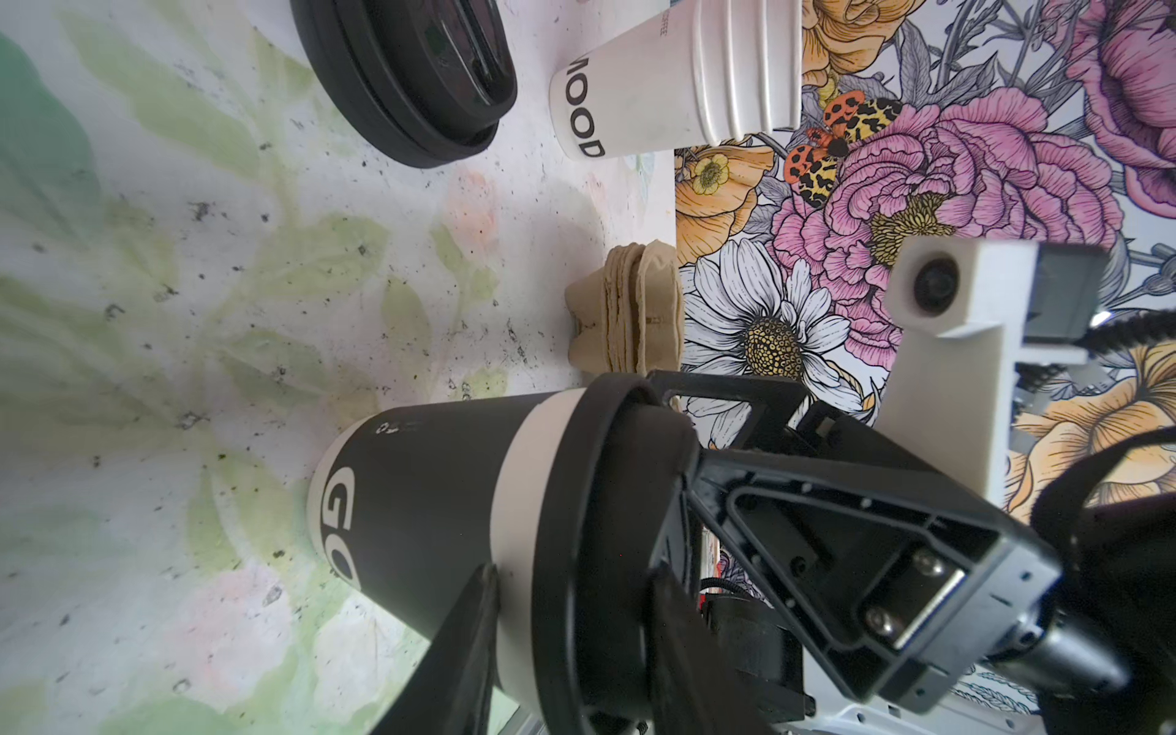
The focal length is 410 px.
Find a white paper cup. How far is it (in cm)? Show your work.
Position in the image: (696, 80)
Edge pixels: (550, 89), (800, 60)
Span in pixels = √((800 - 550)² + (89 - 60)²) = 252 px
Physical span ≈ 16.0 cm
Distance from the camera = focal length · physical span / span in pixels = 410 · 16.0 / 252 = 26.0 cm
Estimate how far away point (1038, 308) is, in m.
0.127
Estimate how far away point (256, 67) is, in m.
0.136
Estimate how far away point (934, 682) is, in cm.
12.3
